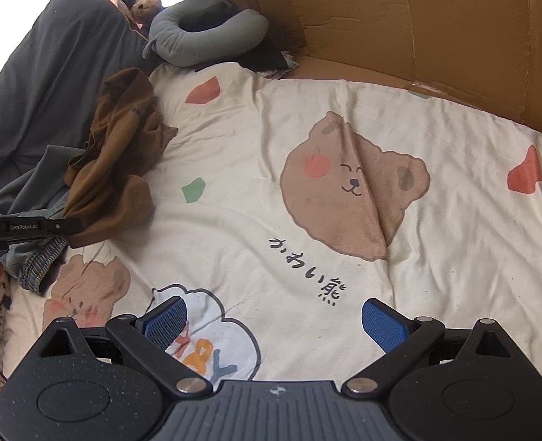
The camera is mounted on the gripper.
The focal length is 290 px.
**Question:** Which one is closer to the lens, the bear-print bedspread near (419, 241) or the spot at pixel (489, 101), in this image?
**Answer:** the bear-print bedspread near (419, 241)

**Question:** Next: the spot at pixel (419, 183) or the spot at pixel (400, 367), which is closer to the camera?
**Answer:** the spot at pixel (400, 367)

**Question:** From the camera, how far is the spot at pixel (363, 16)? No need to be exact.
**Answer:** 41 cm

**Question:** Tell me if the spot at pixel (394, 296) is farther away than the spot at pixel (434, 5). Reply YES or NO.
**Answer:** NO

**Question:** Along the viewing direction, how far away is the spot at pixel (448, 20)? No need to be exact.
**Answer:** 28 cm

**Question:** If you stretched a string from the bear-print bedspread near (419, 241) straight to the spot at pixel (434, 5), how long would it be? No need to be exact.
**Answer:** 34 cm

